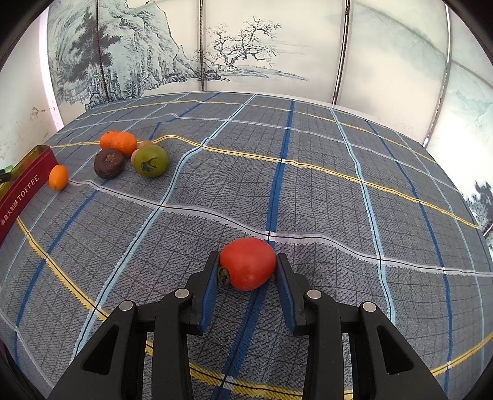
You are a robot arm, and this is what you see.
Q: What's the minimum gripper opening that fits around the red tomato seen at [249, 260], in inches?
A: Somewhere near 1.2 inches.
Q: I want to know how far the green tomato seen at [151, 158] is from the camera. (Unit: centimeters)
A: Around 17.4 centimeters.
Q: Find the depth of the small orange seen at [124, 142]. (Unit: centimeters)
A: I'd estimate 20.3 centimeters.
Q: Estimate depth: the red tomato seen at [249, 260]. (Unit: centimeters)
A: Around 10.5 centimeters.
